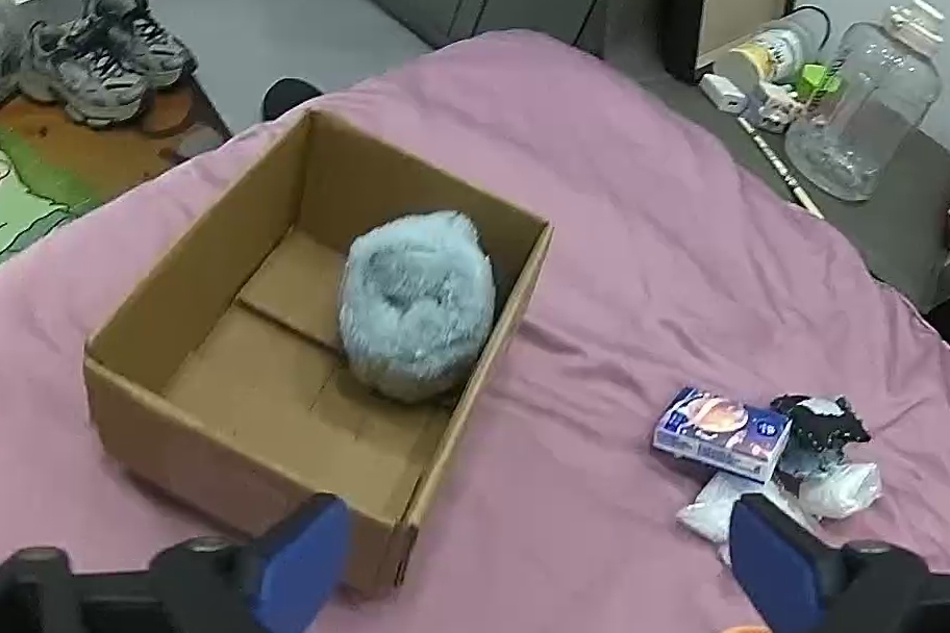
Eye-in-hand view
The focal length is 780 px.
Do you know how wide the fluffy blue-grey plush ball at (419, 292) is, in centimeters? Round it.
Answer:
Looks like 8 cm.
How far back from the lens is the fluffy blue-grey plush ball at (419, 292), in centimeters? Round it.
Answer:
Around 38 cm.
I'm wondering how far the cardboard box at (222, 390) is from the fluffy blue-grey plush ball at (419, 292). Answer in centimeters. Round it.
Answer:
Looks like 12 cm.
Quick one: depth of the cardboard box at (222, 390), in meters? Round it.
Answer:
It's roughly 0.38 m from the lens.
